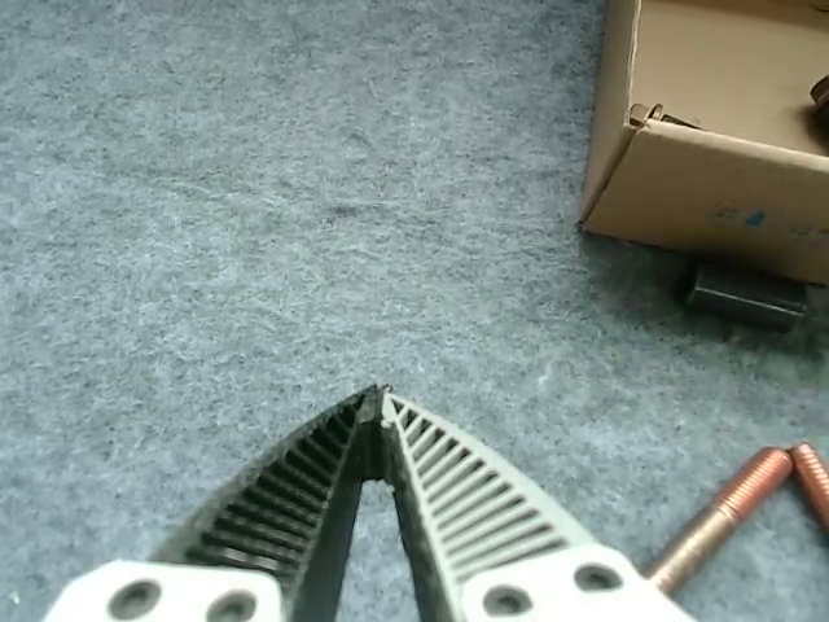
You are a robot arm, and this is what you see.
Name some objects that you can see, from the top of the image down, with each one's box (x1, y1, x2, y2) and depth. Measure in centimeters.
- cardboard box: [582, 0, 829, 282]; 16.0 cm
- black cylinder: [684, 263, 807, 333]; 17.9 cm
- copper bolt: [789, 443, 829, 531]; 16.6 cm
- copper bolt: [644, 447, 793, 593]; 16.7 cm

